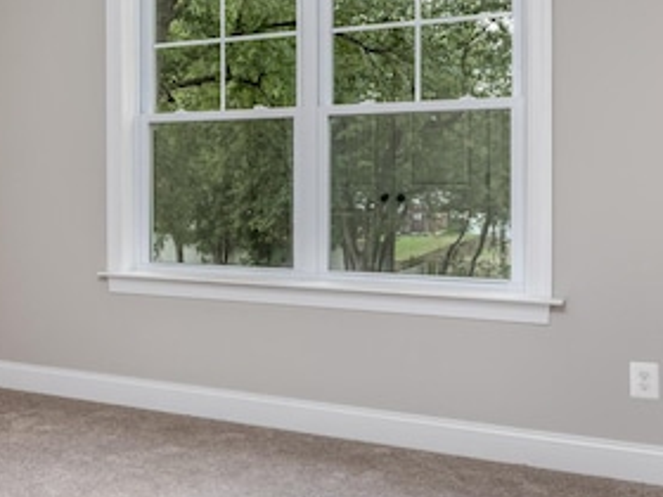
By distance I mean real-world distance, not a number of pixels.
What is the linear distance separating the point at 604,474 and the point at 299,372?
1197mm

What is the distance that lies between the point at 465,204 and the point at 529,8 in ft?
2.61

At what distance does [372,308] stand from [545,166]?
0.87 metres

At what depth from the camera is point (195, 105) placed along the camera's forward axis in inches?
159

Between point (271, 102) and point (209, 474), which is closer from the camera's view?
point (209, 474)

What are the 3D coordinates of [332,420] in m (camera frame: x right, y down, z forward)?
(-0.01, 0.71, 3.73)

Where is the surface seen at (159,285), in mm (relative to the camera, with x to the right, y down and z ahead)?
(-803, 173, 3993)

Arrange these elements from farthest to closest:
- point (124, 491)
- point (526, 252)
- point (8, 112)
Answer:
point (8, 112) > point (526, 252) > point (124, 491)

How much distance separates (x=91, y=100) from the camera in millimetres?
4050

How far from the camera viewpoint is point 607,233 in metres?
3.36

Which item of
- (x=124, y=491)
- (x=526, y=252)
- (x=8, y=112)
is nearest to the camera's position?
(x=124, y=491)

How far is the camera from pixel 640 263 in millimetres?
3327

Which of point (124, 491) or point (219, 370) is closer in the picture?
point (124, 491)

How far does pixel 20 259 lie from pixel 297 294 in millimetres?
1521

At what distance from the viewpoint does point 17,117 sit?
13.8 feet

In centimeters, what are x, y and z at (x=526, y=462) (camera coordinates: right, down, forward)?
(70, 79, 348)

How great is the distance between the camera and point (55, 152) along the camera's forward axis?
4.14 metres

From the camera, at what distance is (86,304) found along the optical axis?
4138 mm

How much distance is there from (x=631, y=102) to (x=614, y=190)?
316mm

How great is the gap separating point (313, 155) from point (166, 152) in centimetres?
78

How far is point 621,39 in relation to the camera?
3276 mm

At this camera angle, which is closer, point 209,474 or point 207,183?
point 209,474

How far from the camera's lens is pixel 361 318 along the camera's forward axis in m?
3.70
